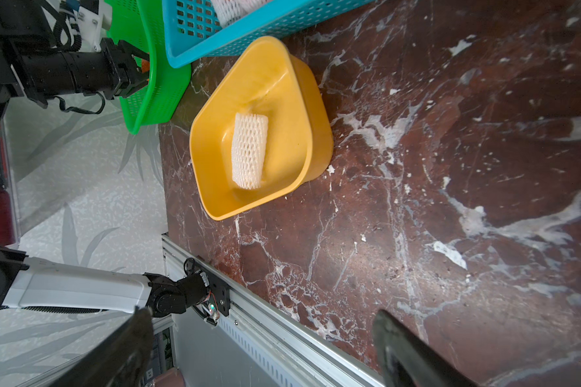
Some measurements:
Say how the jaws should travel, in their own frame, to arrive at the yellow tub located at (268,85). 0.3 in to the right, 2.9 in up, 11.0 in forward
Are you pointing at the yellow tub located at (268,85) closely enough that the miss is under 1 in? no
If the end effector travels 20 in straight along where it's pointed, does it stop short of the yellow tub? no
